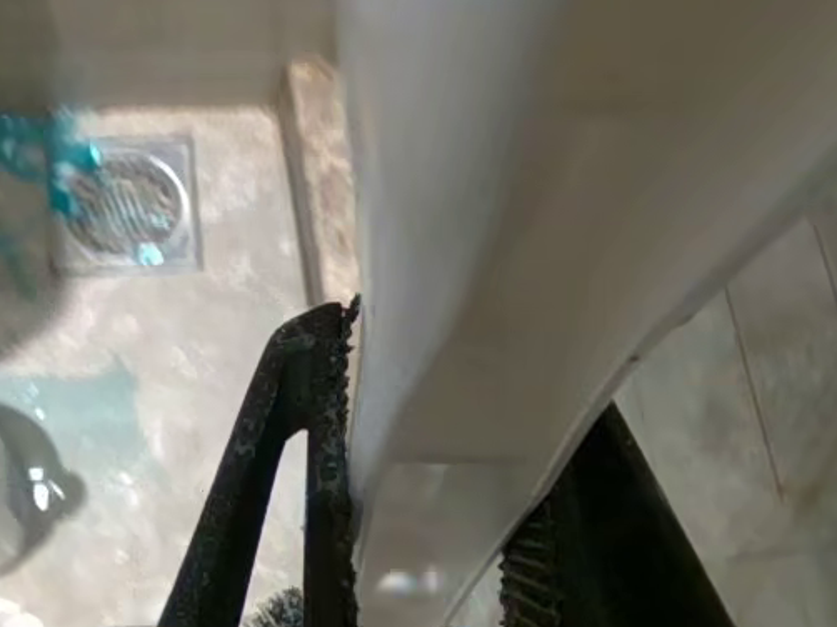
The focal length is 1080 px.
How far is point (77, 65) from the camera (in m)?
0.710
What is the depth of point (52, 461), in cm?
66.6
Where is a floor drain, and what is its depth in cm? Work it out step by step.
Position in the image: (129, 225)
Edges: (69, 205), (194, 205)
Size in pixels = 194 - 69 = 125 px
True size ≈ 8.5 cm
Distance = focal length * true size / size in pixels = 1080 * 8.5 / 125 = 73.4 cm
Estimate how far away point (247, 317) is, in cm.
72.7
